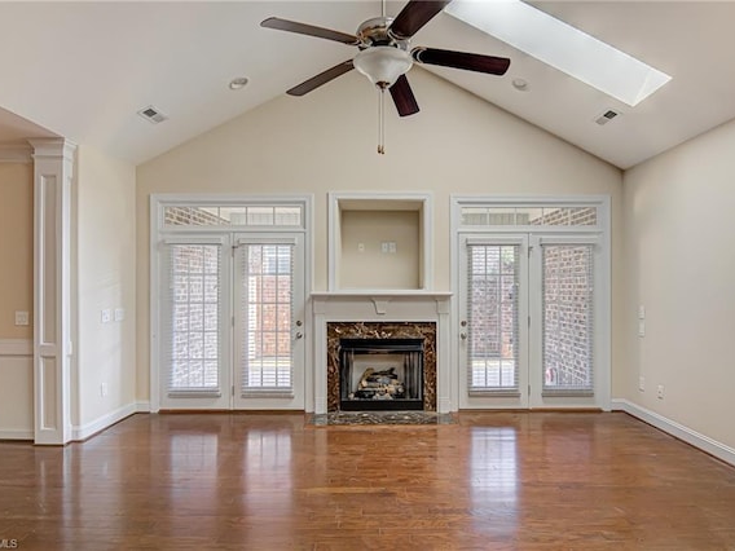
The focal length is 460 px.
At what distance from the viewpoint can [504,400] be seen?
516cm

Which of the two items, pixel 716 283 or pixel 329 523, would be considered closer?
pixel 329 523

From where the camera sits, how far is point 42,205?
13.9ft

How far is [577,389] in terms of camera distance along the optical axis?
5.16 metres

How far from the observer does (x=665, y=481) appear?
131 inches

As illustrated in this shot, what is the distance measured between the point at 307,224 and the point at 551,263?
9.26 ft

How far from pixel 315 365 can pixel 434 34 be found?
3.59 m

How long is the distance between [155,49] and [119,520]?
3.35 m

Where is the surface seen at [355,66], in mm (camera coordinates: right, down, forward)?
(-68, -1192, 2619)

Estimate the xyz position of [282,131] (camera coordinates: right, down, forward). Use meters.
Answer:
(-0.95, -1.63, 5.20)

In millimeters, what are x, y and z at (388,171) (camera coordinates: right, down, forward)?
(244, -1176, 5176)

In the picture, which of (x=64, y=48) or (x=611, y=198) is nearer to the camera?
(x=64, y=48)

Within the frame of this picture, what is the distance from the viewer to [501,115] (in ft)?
16.9

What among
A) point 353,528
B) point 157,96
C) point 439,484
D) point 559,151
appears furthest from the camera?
point 559,151

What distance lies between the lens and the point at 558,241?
5.18 metres

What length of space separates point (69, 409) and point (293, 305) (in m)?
2.29

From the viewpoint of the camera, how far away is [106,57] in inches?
136

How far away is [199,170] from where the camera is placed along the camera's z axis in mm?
5227

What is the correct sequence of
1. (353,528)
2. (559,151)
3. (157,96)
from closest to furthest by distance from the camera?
(353,528)
(157,96)
(559,151)

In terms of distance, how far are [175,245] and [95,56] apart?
2252 millimetres

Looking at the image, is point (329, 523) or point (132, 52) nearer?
point (329, 523)

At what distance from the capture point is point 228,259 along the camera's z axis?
5.23m

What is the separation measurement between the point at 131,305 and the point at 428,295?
3.31 meters
